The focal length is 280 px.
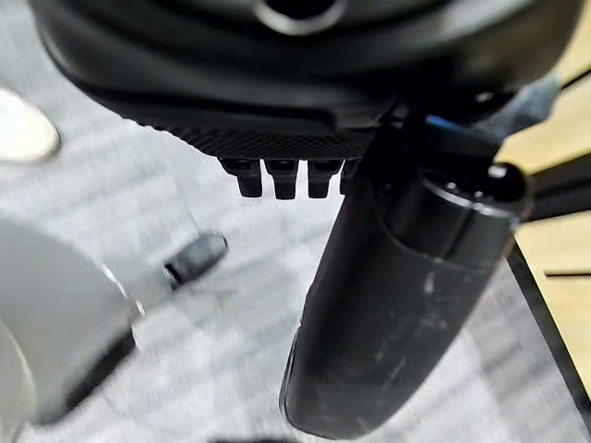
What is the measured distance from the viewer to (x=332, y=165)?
0.411ft

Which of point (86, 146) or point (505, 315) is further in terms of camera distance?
point (505, 315)

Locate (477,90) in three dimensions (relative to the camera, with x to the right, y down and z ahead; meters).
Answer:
(0.029, -0.024, 0.048)

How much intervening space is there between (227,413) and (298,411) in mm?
585

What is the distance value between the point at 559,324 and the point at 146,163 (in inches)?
37.55

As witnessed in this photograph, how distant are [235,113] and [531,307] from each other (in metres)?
0.880

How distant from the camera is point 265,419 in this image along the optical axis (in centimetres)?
57.1

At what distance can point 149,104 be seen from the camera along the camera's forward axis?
0.054 m

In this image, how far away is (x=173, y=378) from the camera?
55.5 centimetres

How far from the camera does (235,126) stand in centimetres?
6.1

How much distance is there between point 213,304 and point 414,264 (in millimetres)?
582

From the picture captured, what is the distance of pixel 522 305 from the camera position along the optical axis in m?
0.699

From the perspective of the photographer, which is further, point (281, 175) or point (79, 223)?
point (79, 223)

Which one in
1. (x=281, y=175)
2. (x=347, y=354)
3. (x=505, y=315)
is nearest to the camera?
(x=347, y=354)

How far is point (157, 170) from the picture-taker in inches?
22.90

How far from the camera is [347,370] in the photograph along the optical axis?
0.070 m

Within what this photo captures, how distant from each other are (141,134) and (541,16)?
68.9 cm

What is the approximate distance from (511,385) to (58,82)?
3.982 feet

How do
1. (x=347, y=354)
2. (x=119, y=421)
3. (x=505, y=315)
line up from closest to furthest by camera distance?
(x=347, y=354), (x=119, y=421), (x=505, y=315)

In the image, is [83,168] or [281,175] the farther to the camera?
[83,168]

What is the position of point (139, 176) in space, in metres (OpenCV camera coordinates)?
(-0.345, -0.114, 0.575)

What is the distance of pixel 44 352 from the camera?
16.7cm

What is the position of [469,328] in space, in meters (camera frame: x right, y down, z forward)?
(0.383, 0.229, 0.672)
